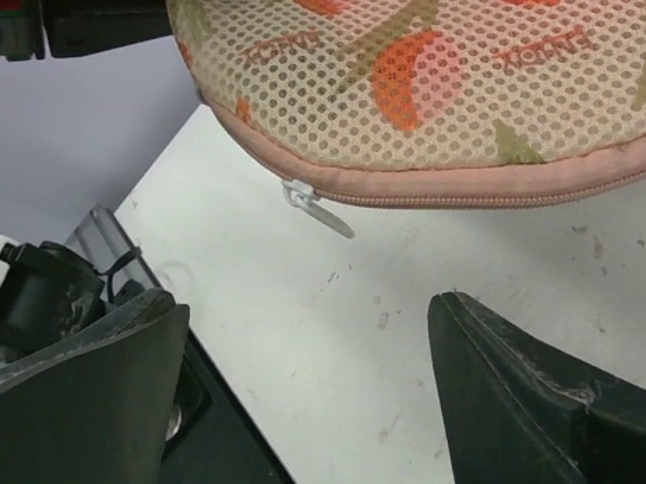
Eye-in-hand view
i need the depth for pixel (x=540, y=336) 31.8 centimetres
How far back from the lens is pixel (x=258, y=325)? 45.9 centimetres
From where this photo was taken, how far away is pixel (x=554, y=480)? 7.6 centimetres
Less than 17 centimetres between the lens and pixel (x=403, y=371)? no
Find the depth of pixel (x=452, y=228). 39.0 centimetres
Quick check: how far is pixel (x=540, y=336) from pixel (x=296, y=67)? 22.6 centimetres
